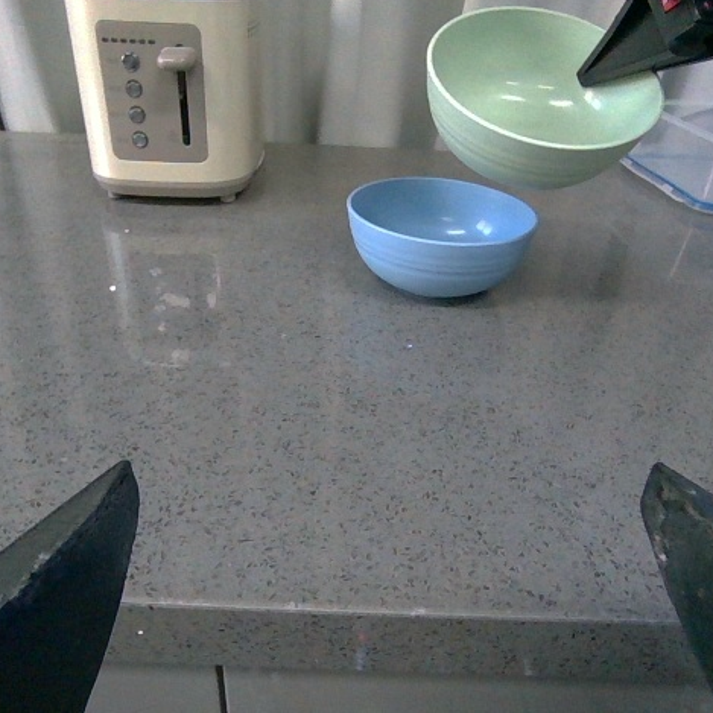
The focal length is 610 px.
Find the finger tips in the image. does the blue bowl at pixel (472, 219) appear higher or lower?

Higher.

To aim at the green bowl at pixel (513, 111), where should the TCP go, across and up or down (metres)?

0.124 m to the right and 0.006 m up.

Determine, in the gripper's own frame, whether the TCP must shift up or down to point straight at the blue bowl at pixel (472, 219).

Down.

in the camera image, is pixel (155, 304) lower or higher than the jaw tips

Higher.

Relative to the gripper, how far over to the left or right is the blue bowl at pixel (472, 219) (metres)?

0.105 m to the right.

